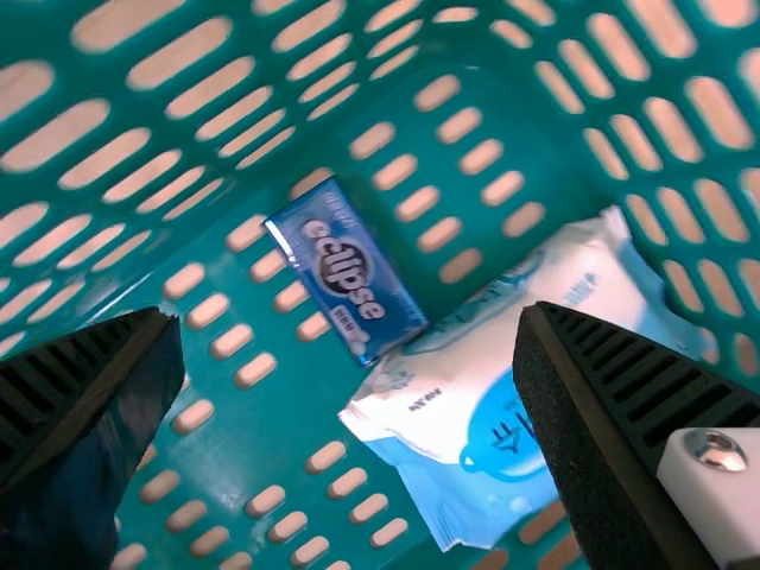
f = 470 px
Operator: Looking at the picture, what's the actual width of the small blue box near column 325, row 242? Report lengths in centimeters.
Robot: 3.5 cm, roughly.
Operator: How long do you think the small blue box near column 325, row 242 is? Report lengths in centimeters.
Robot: Around 7.5 cm long.
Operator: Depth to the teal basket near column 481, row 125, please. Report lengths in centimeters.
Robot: It's 21.8 cm away.
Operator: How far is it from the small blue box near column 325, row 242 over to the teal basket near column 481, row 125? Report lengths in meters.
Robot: Straight line: 0.093 m.
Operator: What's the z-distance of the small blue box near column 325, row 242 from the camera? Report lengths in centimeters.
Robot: 19.7 cm from the camera.
